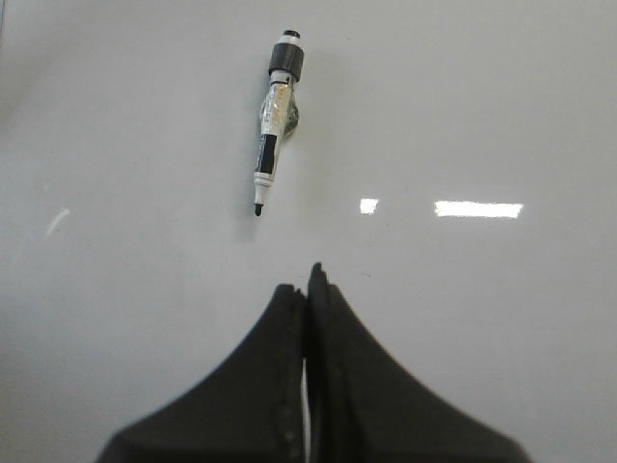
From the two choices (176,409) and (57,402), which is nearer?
(176,409)

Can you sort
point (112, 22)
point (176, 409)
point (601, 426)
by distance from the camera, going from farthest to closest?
point (112, 22)
point (601, 426)
point (176, 409)

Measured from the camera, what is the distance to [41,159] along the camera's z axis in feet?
1.228

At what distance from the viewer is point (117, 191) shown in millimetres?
368

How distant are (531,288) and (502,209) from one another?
0.060 m

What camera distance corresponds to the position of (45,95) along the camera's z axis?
379 millimetres

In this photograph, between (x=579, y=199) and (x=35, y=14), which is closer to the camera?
(x=579, y=199)

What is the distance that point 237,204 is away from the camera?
0.362 m

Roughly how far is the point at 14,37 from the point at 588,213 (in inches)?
18.35

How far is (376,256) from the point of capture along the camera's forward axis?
0.353 m

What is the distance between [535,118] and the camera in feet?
1.167

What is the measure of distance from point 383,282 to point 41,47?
0.329m

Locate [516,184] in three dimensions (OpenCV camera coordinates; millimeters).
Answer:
(153, -19, 352)

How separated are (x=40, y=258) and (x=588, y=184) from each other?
41.5cm

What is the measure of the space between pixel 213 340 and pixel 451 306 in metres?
0.178

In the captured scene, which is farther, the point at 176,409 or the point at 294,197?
the point at 294,197

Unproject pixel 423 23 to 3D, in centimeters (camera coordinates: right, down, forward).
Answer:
(8.8, -14.4, 36.7)

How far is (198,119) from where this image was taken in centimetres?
37.1

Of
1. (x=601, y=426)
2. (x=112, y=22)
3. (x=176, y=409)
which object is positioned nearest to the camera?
(x=176, y=409)

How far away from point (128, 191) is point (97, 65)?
0.347 ft

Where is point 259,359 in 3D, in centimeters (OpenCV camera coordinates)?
(-0.9, 2.6, 8.4)

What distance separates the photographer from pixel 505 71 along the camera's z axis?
0.360m

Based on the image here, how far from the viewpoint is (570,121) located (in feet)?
1.160
